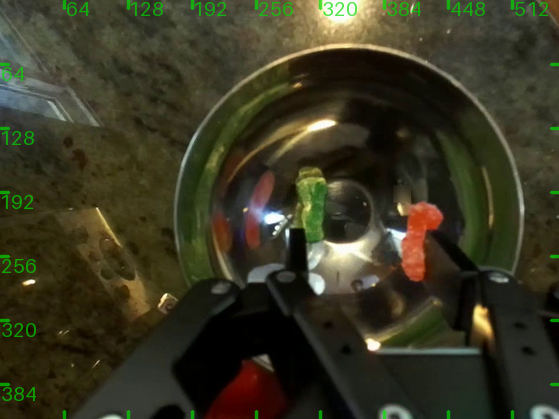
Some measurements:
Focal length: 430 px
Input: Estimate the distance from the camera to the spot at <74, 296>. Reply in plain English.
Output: Maybe 23.9 cm.
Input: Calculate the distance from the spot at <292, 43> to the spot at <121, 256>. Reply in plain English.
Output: approx 14.3 cm
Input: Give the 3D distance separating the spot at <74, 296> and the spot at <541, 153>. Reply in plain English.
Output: Approximately 24.9 cm.
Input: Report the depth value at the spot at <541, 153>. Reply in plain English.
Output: Roughly 19.3 cm.
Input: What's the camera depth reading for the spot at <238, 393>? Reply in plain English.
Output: The depth is 21.0 cm.
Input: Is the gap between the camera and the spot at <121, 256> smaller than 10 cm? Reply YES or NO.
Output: NO
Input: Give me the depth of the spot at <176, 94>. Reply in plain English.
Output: Depth: 22.0 cm.
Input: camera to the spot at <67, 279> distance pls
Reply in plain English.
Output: Roughly 23.9 cm.
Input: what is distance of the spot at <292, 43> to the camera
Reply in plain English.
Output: Approximately 20.8 cm.
